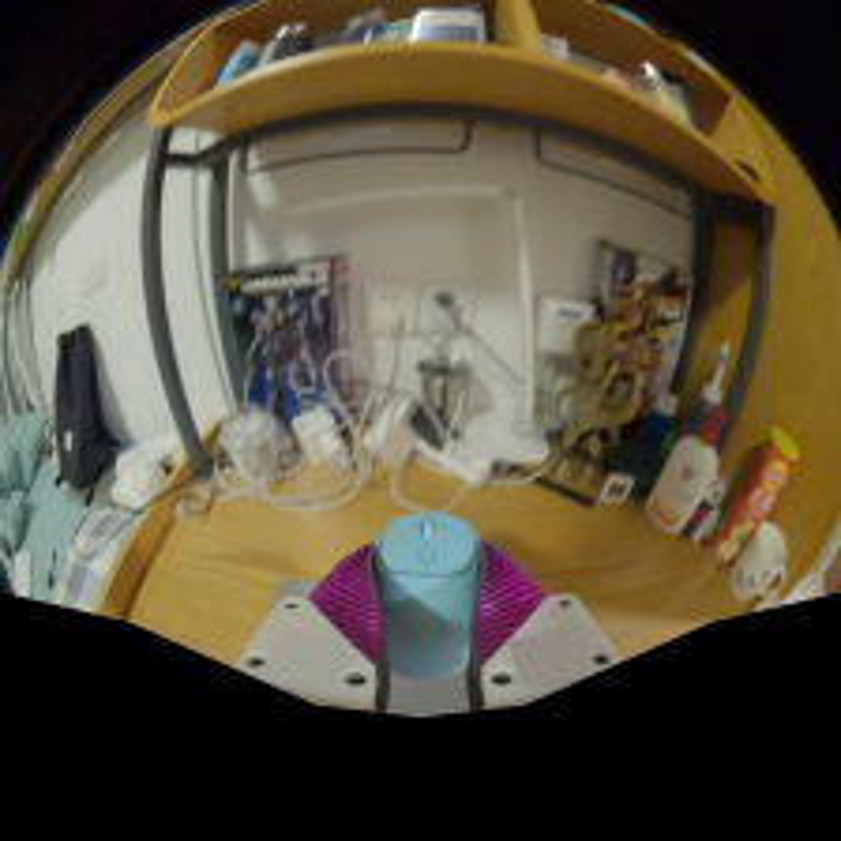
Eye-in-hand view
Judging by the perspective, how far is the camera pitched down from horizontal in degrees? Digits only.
32
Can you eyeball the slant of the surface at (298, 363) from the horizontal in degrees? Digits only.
89
